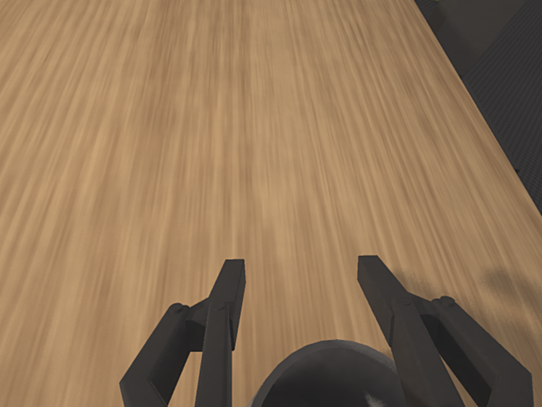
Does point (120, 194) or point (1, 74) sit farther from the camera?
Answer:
Point (1, 74).
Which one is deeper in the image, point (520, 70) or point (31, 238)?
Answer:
Point (520, 70).
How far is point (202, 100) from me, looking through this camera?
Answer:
0.318 metres.
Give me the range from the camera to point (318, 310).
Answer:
0.229 metres.
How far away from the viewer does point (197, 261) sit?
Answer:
0.230 metres.
